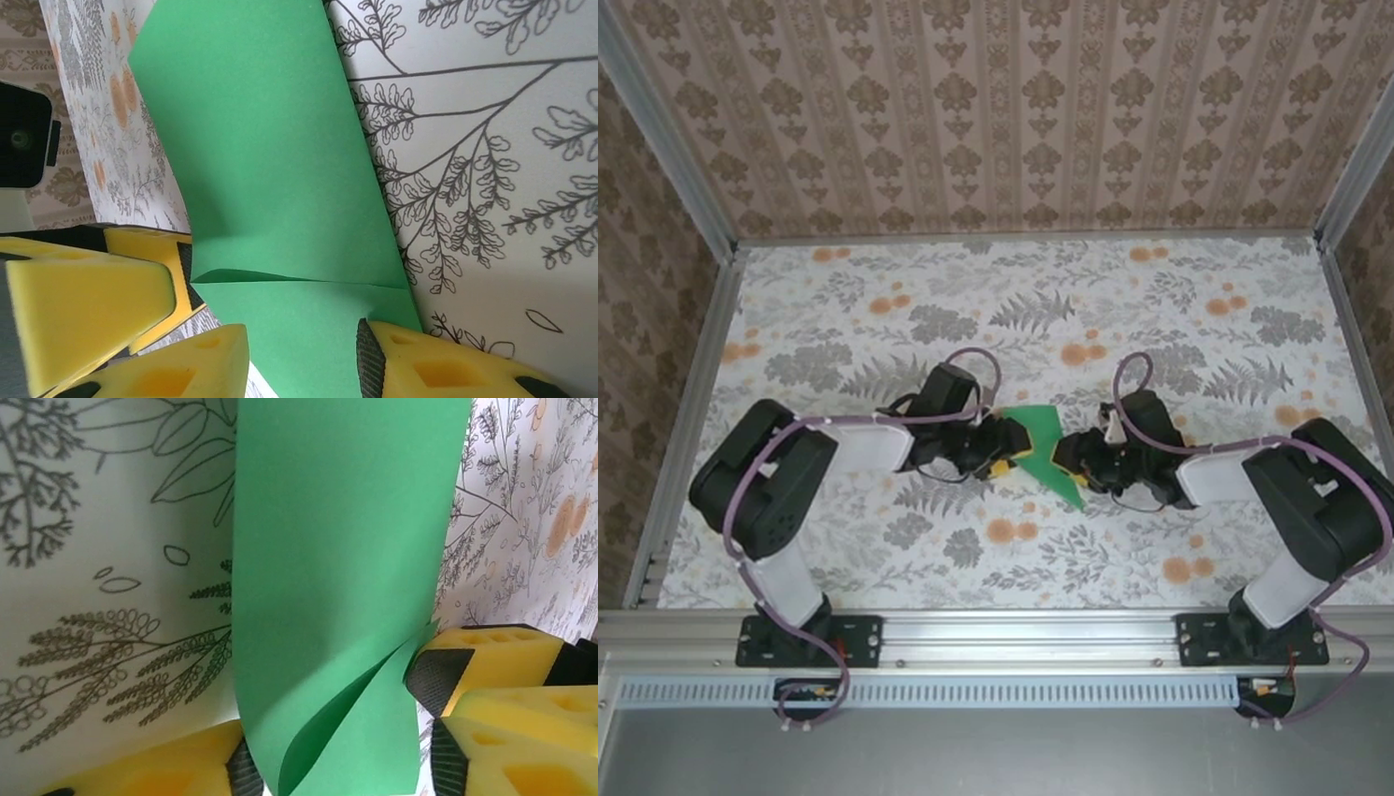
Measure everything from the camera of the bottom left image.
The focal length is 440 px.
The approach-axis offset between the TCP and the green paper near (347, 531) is 1.9 cm.
